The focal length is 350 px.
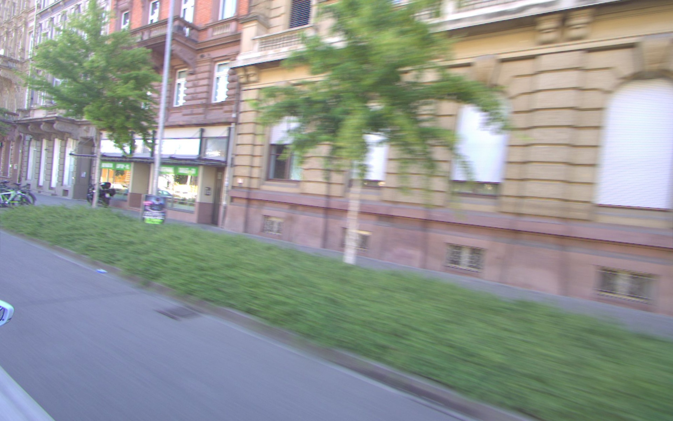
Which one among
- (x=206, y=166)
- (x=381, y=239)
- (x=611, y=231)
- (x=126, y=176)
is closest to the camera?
(x=611, y=231)

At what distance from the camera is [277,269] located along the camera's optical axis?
553 centimetres

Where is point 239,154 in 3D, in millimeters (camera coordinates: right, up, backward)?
(-3974, 2531, -13902)

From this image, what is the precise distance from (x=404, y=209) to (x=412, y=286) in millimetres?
5087

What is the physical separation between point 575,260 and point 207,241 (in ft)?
26.9

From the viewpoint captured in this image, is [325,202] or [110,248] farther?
[325,202]

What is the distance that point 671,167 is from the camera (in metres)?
7.44

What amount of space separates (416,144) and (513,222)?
5108mm

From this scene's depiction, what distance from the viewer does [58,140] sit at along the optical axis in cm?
2433

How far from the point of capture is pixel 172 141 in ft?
54.1

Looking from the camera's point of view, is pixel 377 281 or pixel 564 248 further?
pixel 564 248

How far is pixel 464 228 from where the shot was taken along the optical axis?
371 inches

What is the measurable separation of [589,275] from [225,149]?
48.0 ft

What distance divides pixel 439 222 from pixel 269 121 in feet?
19.3

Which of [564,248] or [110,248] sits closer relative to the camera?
[110,248]

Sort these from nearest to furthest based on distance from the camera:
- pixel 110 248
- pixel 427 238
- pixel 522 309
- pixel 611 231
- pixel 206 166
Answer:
pixel 522 309, pixel 110 248, pixel 611 231, pixel 427 238, pixel 206 166

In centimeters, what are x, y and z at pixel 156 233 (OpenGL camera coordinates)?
(-442, -31, -842)

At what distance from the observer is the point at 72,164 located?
2349 cm

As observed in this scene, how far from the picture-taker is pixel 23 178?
88.5 ft

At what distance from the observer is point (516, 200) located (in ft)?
28.5

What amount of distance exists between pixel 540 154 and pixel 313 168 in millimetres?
6733

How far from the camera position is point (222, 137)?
48.1ft

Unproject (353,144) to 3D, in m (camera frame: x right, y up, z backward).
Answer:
(0.20, 0.97, -4.59)
